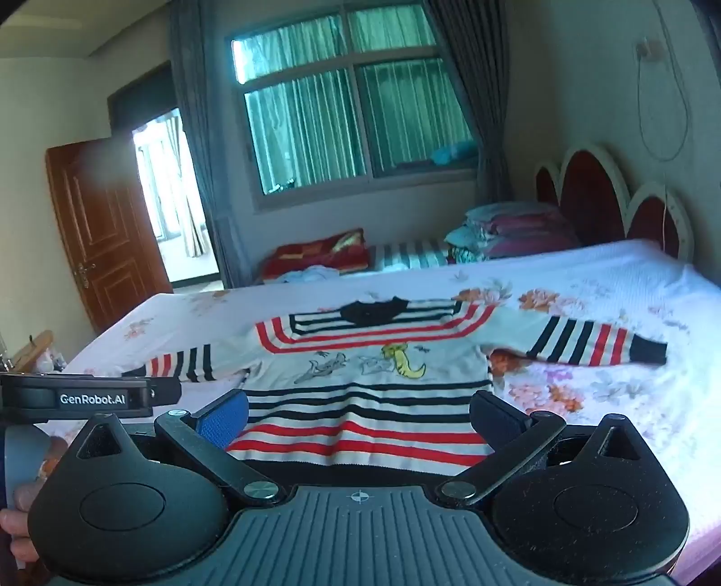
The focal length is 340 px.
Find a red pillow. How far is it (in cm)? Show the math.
Location: (344, 251)
Edges: (262, 271), (366, 248)
Size in pixels = sqrt((366 - 262)^2 + (271 - 248)^2) = 107 px
Actual size: about 63.8 cm
Depth = focal length * actual size / size in pixels = 340 * 63.8 / 107 = 202.7 cm
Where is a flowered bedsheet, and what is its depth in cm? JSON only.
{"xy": [629, 286], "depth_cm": 61.5}
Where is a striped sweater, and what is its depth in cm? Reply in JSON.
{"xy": [364, 383], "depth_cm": 53.9}
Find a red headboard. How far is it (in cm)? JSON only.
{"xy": [589, 190], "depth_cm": 128.1}
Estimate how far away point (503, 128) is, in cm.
179.3
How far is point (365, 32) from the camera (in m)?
1.755
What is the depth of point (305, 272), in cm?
151.0
